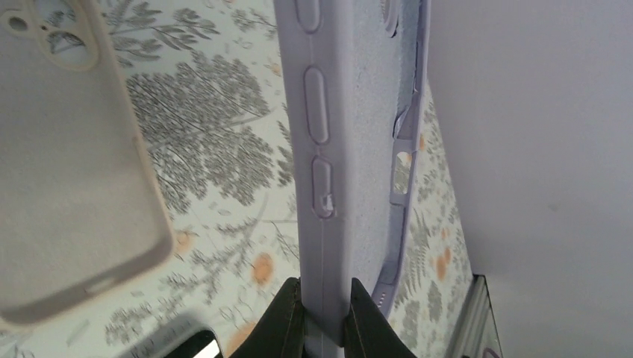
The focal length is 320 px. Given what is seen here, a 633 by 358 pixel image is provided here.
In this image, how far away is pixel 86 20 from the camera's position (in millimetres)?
165

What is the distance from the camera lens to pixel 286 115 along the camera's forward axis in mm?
275

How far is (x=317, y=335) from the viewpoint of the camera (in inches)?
3.00

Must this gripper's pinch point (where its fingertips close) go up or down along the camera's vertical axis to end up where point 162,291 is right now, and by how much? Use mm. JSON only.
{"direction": "down", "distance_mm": 29}

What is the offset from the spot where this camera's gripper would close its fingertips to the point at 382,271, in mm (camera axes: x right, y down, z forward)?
(36, 20, 92)

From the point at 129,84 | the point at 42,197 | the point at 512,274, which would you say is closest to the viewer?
the point at 42,197

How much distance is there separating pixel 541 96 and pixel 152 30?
59.0 centimetres

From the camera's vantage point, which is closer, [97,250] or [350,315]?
[350,315]

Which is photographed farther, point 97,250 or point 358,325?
point 97,250

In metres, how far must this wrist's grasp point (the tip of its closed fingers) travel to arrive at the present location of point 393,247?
0.11

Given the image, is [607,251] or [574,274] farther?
[574,274]

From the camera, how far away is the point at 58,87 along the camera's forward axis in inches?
6.00

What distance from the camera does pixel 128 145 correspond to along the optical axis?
0.17 metres

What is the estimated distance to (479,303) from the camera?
654mm

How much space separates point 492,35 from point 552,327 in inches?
23.44

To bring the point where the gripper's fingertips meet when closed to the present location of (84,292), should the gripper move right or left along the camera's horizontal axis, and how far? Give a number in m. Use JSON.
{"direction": "left", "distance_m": 0.112}

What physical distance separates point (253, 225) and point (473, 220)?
0.58 metres

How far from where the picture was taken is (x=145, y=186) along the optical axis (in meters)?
0.18

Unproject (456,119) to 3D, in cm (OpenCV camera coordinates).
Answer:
(26.8, -11.3, 62.2)

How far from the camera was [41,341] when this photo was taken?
0.453 ft

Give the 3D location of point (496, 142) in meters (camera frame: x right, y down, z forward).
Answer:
(0.333, -0.066, 0.600)

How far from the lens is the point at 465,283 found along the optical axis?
605 millimetres

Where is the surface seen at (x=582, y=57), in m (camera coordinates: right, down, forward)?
(0.408, -0.186, 0.493)

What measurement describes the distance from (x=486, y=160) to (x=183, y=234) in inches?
23.32

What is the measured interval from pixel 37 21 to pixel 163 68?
0.193 feet

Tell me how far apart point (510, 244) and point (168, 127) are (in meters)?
0.68

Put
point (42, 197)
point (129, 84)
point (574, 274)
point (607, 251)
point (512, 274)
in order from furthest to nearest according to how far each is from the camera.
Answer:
point (512, 274) > point (574, 274) > point (607, 251) > point (129, 84) > point (42, 197)
